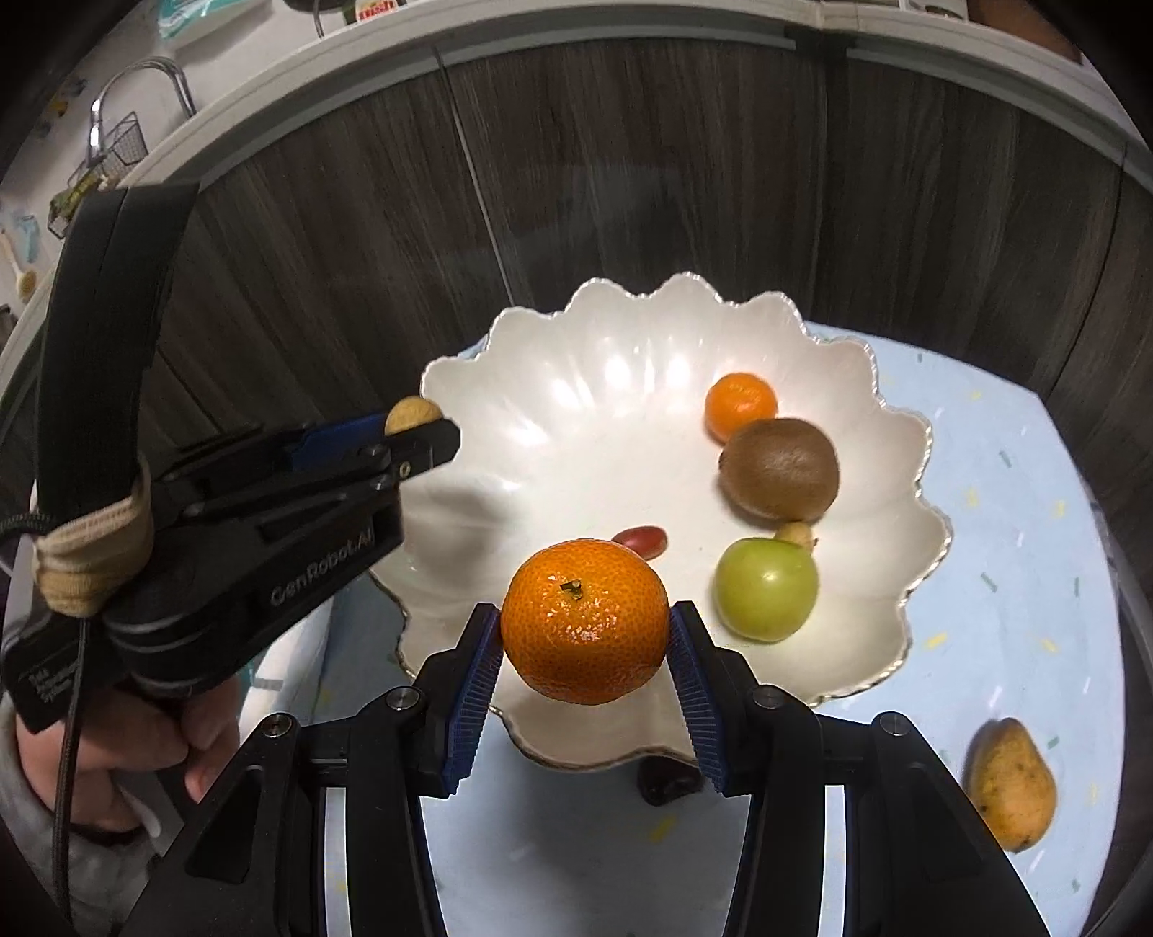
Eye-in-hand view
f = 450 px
1. With the gripper opened to 4.2 in, will the large orange seen at x=586, y=621 fit between the fingers? (Y/N)
Y
2. Give me the depth of the kiwi seen at x=779, y=469. (in inches)
7.6 in
3. I'm trying to tell which is farther from the camera, the large orange seen at x=586, y=621 or the scalloped white bowl seen at x=851, y=375.
The scalloped white bowl
